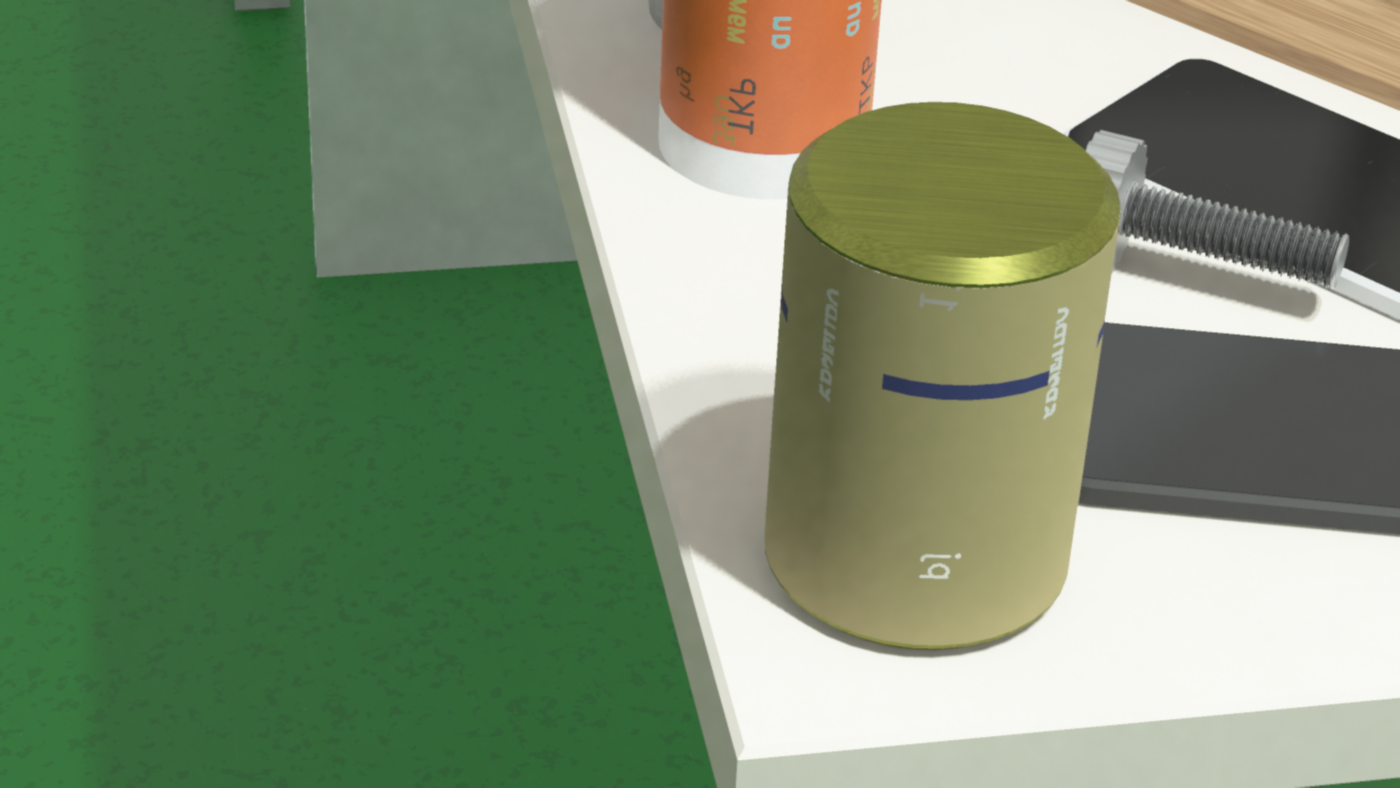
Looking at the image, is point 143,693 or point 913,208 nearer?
point 913,208

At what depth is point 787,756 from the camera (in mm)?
666

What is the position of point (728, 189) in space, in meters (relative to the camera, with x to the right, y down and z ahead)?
(0.008, -0.059, 0.853)

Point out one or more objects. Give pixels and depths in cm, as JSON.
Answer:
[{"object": "can", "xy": [936, 371], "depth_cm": 64.2}]

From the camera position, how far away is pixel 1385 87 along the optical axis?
0.908 meters

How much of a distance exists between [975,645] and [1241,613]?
6.7cm

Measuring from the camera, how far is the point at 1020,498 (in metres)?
0.669

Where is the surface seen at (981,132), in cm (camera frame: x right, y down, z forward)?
(6.4, -5.9, 67.2)

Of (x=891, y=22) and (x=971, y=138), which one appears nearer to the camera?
(x=971, y=138)

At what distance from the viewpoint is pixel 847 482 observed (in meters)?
0.668

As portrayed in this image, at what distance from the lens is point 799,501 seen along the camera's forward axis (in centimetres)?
68.4

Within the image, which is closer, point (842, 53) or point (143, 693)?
point (842, 53)

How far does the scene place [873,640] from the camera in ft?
2.263

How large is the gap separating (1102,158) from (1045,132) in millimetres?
139

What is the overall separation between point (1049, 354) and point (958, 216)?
0.036m

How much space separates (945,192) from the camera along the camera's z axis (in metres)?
0.651

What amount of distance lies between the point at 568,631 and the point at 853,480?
141.5 cm

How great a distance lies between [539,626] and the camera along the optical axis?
2071mm
